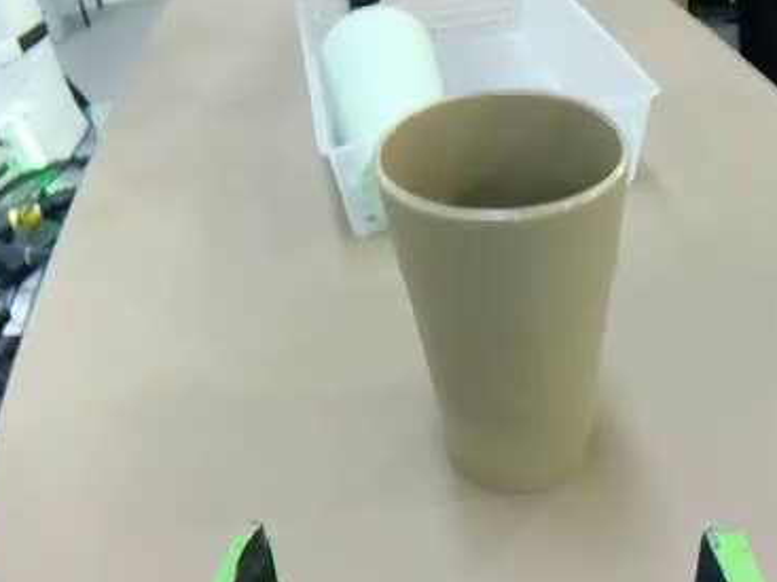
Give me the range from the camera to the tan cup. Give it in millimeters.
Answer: 254
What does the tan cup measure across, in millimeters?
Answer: 72
